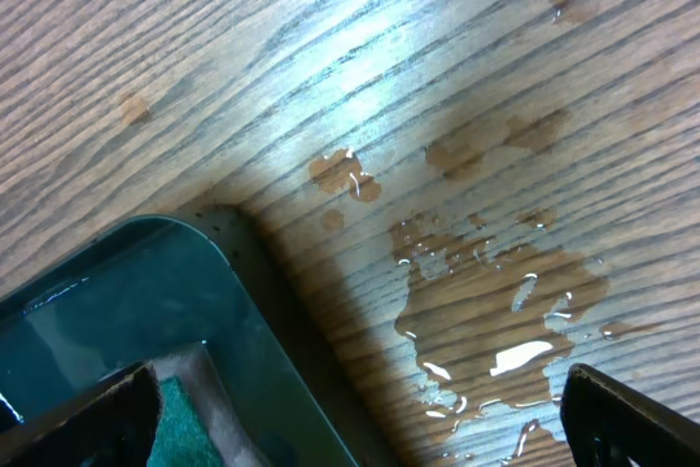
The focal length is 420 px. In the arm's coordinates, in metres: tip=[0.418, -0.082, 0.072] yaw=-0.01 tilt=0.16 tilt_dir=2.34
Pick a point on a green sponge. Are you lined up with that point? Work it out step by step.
Green sponge: at (182, 422)
Where the gripper would land: (382, 260)
Error right in the image ≈ -0.078 m
Error up in the image ≈ -0.064 m
Image right, in the arm's axes = (cos(yaw), sin(yaw)) = (cos(-0.01), sin(-0.01)) = (1.000, -0.010)
Image up, in the arm's axes = (-sin(yaw), cos(yaw)) = (0.010, 1.000)
Move = error right × image right + error up × image up = -0.078 × (1.000, -0.010) + (-0.064) × (0.010, 1.000) = (-0.079, -0.063) m
Goal = tip + move = (0.418, -0.082) + (-0.079, -0.063) = (0.339, -0.145) m
Length of the move = √((-0.079)² + (-0.063)²) = 0.101 m
Lined up (within 0.02 m)? 0.101 ≥ 0.02, so no
